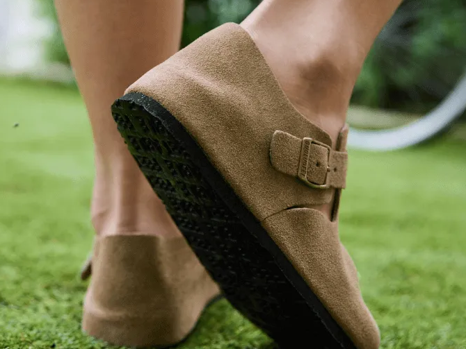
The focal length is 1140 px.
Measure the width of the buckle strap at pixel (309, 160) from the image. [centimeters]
I'd say 2.8 cm.
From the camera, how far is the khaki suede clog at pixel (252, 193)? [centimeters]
I'd estimate 71.2 cm.
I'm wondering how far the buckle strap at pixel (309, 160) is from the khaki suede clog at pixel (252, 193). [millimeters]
It's about 54 mm.
